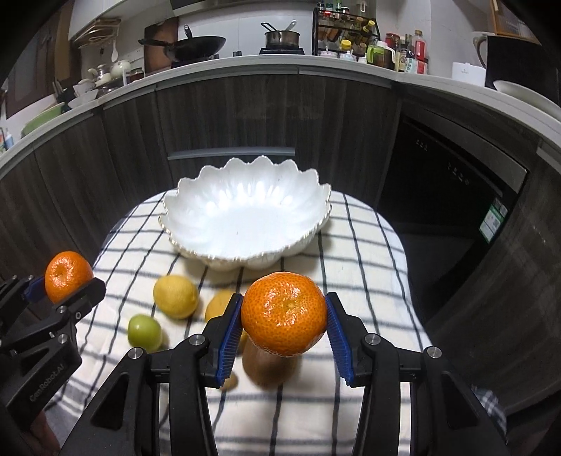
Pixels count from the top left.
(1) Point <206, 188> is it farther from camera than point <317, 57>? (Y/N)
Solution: N
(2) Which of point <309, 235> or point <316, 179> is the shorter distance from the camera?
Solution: Point <309, 235>.
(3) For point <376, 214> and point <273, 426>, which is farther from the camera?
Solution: Point <376, 214>, I'd say.
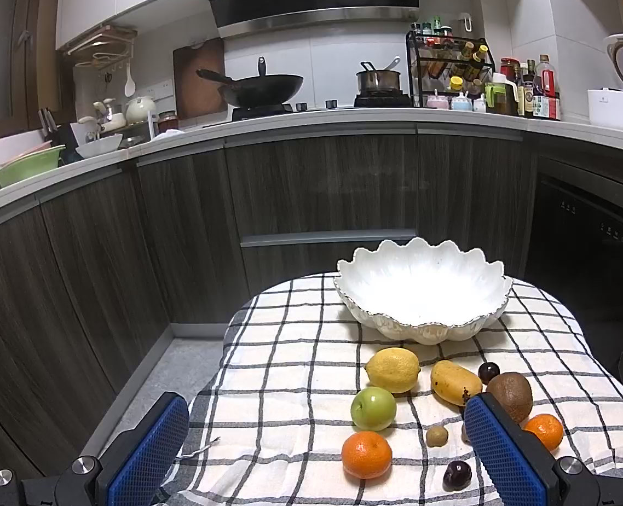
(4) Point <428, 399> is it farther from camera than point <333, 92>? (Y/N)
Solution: N
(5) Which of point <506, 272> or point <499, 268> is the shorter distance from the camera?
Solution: Point <499, 268>.
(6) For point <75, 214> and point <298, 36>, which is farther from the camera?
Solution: Point <298, 36>, I'd say.
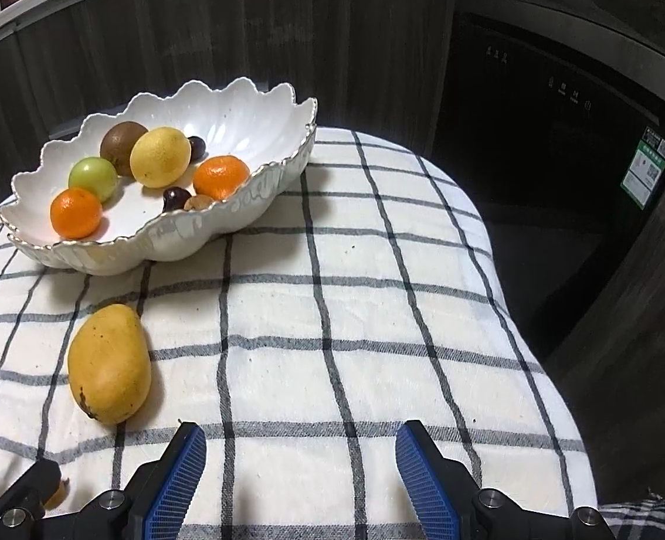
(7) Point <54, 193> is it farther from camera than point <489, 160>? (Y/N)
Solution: N
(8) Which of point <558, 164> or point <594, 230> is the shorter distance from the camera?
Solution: Point <594, 230>.
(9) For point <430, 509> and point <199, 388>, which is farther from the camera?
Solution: Point <199, 388>, I'd say.
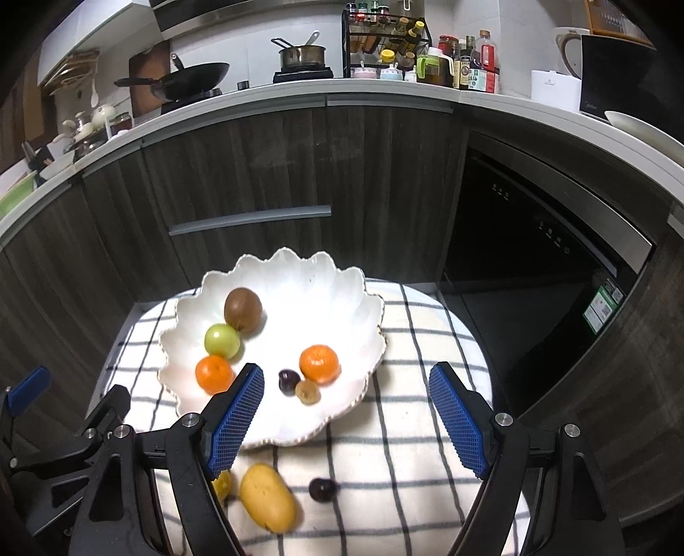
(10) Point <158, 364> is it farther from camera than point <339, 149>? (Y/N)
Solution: N
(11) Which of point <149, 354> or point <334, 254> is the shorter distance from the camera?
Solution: Point <149, 354>.
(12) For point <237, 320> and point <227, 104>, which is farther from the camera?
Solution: Point <227, 104>, I'd say.
